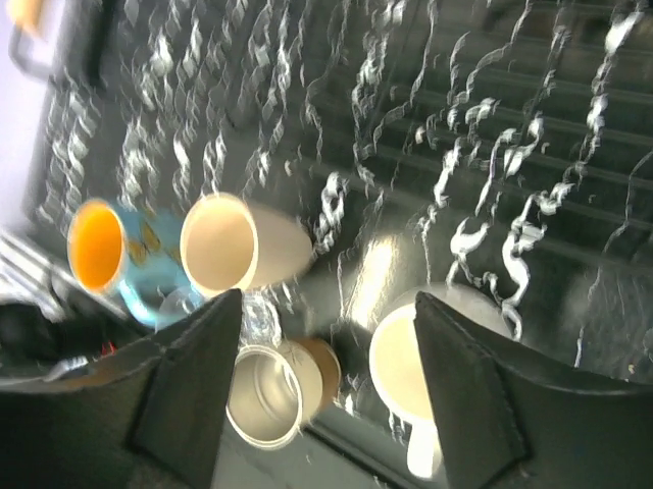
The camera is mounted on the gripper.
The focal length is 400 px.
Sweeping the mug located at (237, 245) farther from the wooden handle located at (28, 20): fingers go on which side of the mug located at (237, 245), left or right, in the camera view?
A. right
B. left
B
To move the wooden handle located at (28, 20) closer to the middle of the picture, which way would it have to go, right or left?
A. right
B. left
A
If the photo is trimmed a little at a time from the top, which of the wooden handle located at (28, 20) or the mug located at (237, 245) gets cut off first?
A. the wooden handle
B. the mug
A
